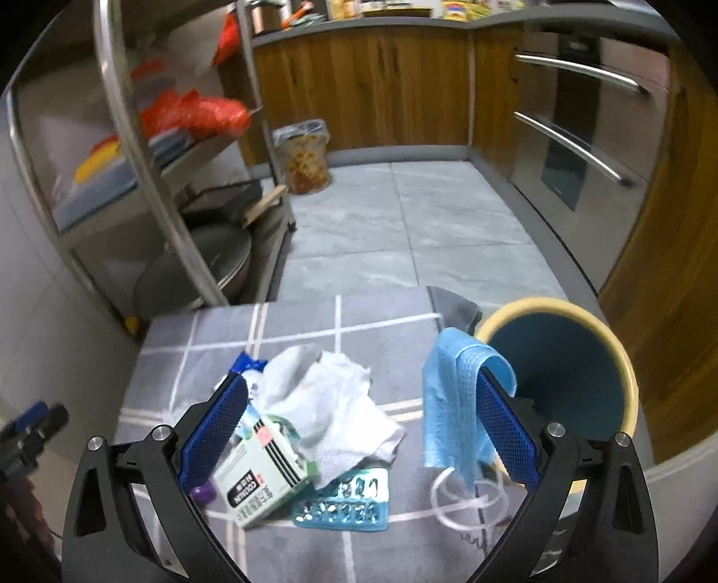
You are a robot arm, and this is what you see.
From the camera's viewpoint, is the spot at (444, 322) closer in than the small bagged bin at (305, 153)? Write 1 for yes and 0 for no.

1

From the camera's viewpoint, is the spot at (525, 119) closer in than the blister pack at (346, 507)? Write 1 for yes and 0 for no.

0

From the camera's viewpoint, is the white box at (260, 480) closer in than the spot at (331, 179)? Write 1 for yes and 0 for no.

1

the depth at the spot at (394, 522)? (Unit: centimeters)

approximately 20.1 cm

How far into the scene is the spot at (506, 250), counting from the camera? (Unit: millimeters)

approximately 790 mm

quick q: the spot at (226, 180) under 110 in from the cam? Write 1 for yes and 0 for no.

1

